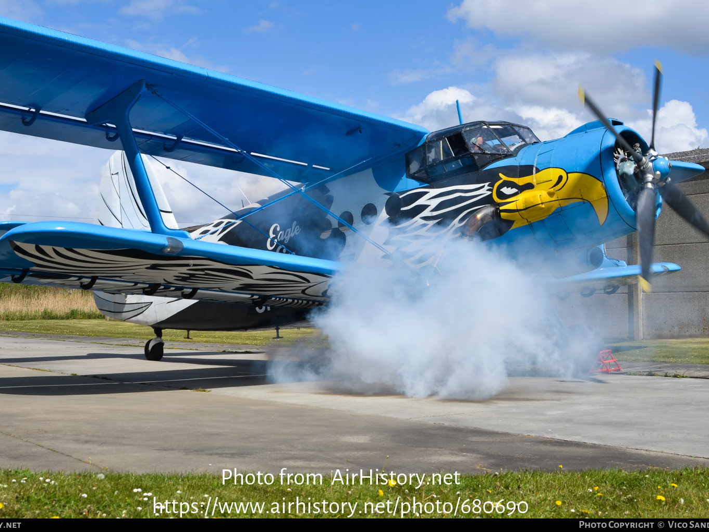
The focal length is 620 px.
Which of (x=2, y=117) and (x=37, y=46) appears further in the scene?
(x=2, y=117)

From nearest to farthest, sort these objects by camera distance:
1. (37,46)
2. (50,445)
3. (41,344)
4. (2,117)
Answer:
(50,445)
(37,46)
(2,117)
(41,344)

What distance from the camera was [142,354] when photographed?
15.3 m

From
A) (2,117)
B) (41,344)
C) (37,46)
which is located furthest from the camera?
(41,344)

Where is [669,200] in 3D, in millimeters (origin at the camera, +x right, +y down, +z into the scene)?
(4278, -896, 8507)

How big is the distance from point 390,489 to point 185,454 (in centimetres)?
174

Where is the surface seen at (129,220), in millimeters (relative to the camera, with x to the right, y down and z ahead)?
(-4955, -991, 13483)

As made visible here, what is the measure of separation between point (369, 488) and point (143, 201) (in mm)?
5871

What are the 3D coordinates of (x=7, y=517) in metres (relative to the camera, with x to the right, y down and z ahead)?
(-1.54, 1.11, 2.71)

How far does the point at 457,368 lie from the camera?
773 centimetres

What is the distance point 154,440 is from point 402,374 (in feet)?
12.9

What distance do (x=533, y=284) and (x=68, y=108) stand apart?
724cm

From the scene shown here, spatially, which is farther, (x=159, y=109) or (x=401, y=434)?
(x=159, y=109)

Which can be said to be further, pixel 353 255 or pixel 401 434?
pixel 353 255

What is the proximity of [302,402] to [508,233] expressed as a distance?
352 centimetres

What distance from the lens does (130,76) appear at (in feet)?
27.0

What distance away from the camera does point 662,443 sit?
191 inches

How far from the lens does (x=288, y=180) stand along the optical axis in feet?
39.4

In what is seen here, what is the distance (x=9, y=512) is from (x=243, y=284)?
6583mm

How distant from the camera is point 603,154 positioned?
7.58 metres

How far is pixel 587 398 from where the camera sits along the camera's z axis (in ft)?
24.6

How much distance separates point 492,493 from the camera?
3.26 m

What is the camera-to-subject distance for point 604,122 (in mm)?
7489
